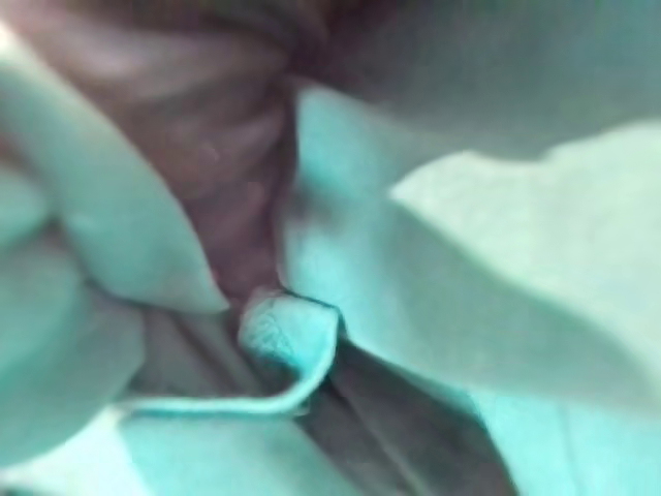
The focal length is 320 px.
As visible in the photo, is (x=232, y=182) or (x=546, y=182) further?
(x=232, y=182)

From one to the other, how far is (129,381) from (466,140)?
0.090 m

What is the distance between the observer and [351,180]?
76mm

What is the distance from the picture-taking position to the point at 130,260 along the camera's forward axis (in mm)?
71

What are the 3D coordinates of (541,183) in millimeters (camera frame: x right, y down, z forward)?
(39, -14, 57)

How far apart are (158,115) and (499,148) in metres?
0.072

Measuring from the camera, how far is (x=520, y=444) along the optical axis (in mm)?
60

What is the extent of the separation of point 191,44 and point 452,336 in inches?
3.12

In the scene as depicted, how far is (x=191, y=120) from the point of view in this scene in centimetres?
7.3

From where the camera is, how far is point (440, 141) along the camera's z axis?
0.073 meters

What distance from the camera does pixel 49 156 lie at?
5.9 centimetres

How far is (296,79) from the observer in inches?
3.20

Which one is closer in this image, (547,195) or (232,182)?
(547,195)

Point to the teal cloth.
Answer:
(465,258)

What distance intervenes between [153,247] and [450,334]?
0.065 meters

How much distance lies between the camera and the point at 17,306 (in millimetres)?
80

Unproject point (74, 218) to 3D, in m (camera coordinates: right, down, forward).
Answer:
(-0.047, -0.008, 0.064)

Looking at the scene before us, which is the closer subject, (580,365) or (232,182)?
(580,365)
